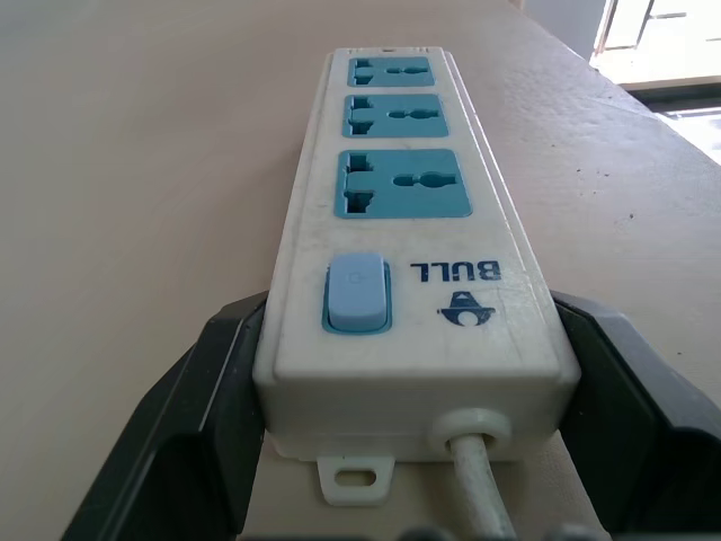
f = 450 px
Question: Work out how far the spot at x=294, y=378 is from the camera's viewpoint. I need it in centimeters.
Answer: 7.4 cm.

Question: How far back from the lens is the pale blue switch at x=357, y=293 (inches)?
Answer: 3.2 in.

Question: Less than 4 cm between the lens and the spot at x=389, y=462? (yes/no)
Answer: No.

